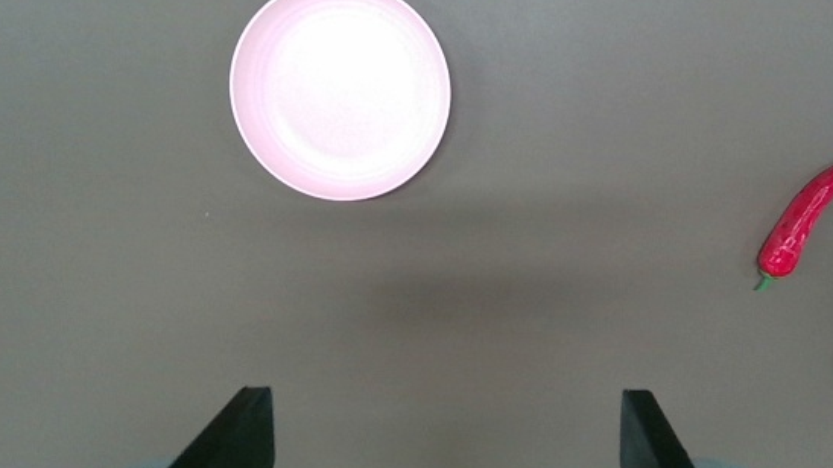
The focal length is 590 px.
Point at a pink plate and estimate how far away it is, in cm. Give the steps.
Location: (341, 90)
Opposite edges: (230, 90), (450, 90)
Apparent size = 450 - 230 = 220 px
Actual size ≈ 19.8 cm
Distance from the camera = focal length · actual size / apparent size = 590 · 19.8 / 220 = 53.1 cm
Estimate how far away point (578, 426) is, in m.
0.617
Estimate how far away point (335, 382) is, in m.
0.604
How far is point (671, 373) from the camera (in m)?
0.607
